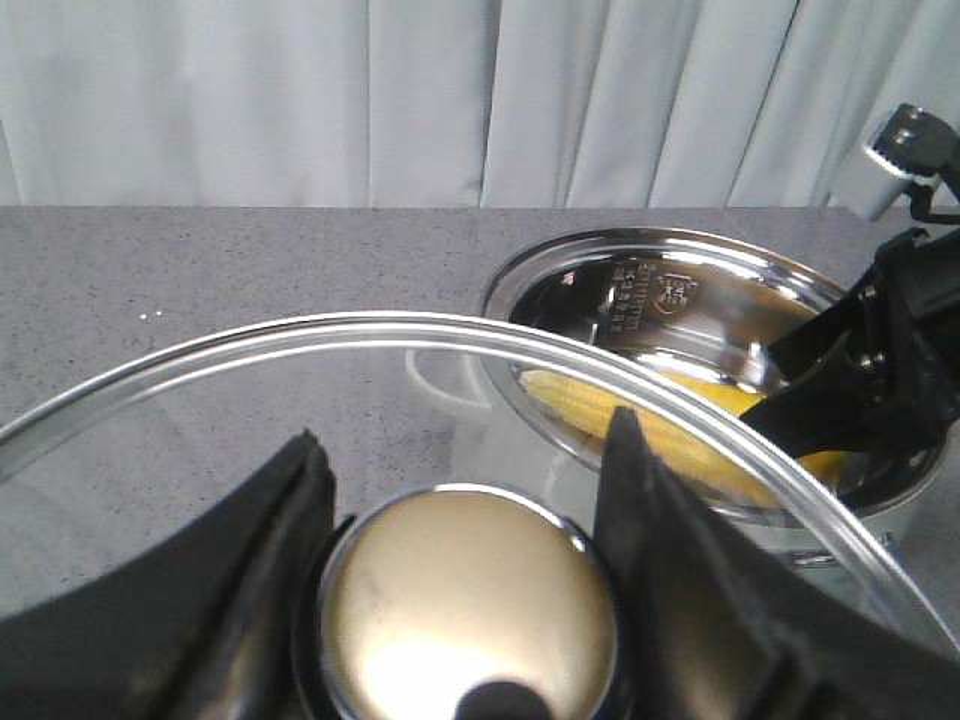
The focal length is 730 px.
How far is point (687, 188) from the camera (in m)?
0.805
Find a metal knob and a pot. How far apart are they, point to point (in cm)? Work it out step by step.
Metal knob: at (468, 608), depth: about 9.5 cm
Pot: at (690, 318), depth: about 49.2 cm
Gap in the image plane: about 14.7 cm
Depth gap = 49.2 - 9.5 = 39.7 cm
Distance = sqrt(gap in the image plane^2 + depth gap^2) = sqrt(14.7^2 + 39.7^2) = 42.3 cm
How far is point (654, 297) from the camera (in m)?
0.488
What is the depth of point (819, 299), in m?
0.440
